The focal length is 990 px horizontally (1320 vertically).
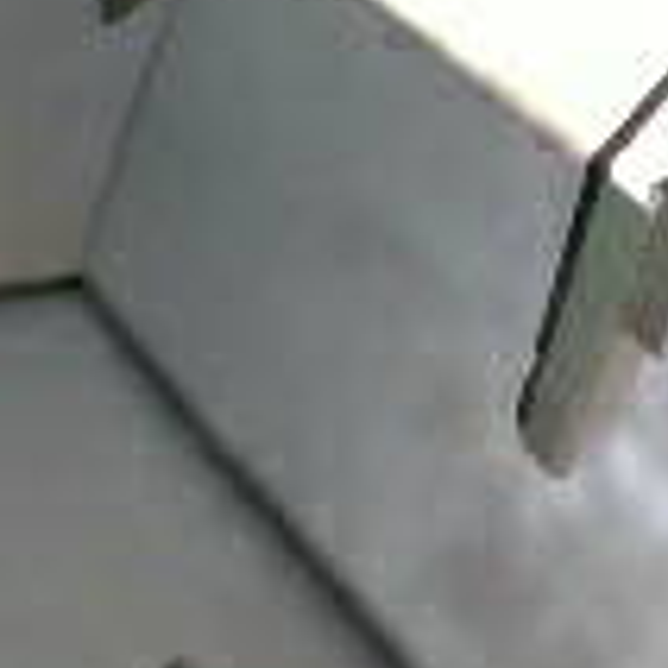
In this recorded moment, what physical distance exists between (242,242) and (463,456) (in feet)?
0.465

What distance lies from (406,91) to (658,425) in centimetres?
18.4

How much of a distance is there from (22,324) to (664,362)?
0.299m

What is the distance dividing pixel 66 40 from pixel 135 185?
2.65 inches

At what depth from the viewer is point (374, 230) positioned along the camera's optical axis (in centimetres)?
49.3

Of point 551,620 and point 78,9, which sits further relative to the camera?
point 78,9

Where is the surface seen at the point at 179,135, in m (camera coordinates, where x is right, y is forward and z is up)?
(-0.084, 0.535, 0.081)

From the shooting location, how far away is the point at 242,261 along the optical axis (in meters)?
0.497

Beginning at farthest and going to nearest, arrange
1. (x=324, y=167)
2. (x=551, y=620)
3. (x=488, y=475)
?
(x=324, y=167) > (x=488, y=475) > (x=551, y=620)

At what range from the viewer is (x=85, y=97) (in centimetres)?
52.0

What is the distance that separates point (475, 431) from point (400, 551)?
5.4 cm

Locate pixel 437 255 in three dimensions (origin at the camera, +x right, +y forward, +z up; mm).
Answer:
(49, 483, 28)

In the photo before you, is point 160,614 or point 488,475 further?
point 488,475

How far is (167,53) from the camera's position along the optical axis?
1.835ft

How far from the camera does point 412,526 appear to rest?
1.415ft

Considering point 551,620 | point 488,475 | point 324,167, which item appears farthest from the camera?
point 324,167

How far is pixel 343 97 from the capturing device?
1.733 ft

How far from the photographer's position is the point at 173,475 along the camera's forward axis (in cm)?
44.4

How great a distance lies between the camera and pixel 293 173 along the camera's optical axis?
0.515 m

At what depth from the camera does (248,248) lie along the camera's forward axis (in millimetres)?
500

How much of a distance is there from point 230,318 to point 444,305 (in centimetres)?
10.4

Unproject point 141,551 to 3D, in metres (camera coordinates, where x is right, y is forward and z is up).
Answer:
(-0.079, 0.399, -0.067)
